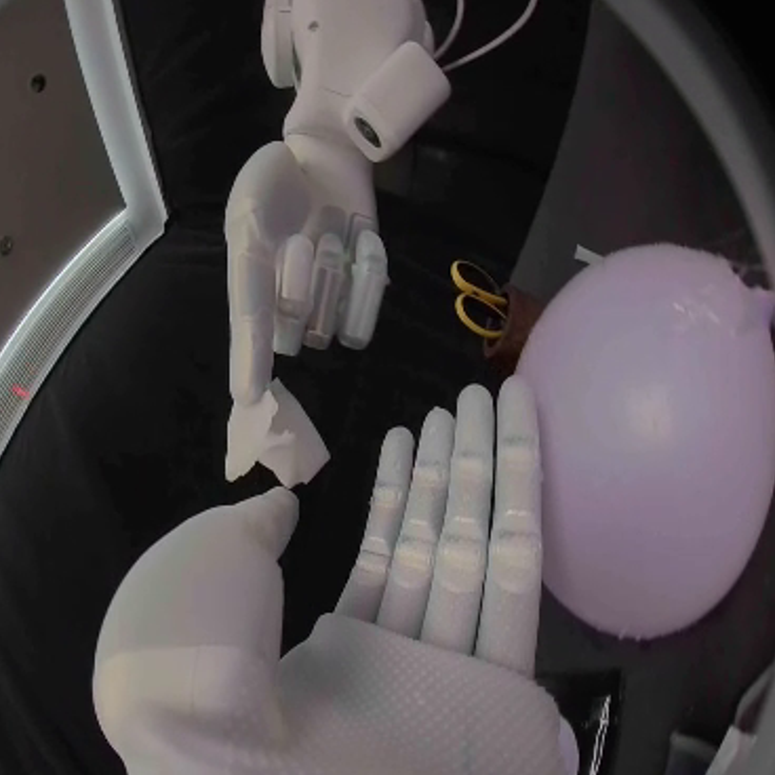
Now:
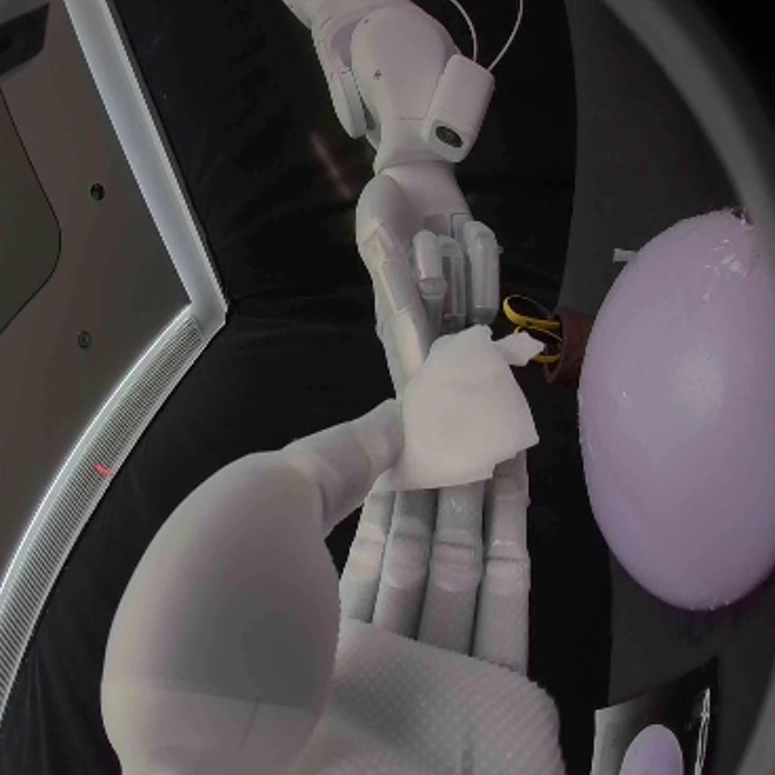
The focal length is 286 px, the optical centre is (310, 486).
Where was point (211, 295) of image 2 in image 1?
[150, 202]
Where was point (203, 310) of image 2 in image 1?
[139, 217]
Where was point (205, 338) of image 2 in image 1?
[139, 247]
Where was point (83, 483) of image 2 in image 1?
[0, 406]
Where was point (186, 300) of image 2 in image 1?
[121, 204]
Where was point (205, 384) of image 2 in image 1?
[133, 298]
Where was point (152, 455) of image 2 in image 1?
[73, 374]
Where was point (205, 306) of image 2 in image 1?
[142, 213]
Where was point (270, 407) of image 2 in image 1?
[199, 329]
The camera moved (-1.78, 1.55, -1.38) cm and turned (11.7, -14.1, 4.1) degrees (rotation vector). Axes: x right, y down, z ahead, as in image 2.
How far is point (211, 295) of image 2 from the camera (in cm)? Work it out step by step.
Match in image 1: (150, 202)
Lens distortion: too large to triangulate
Estimated depth ≈ 135.6 cm
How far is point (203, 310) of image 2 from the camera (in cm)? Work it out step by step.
Match in image 1: (139, 217)
Lens distortion: too large to triangulate
Estimated depth ≈ 135.2 cm
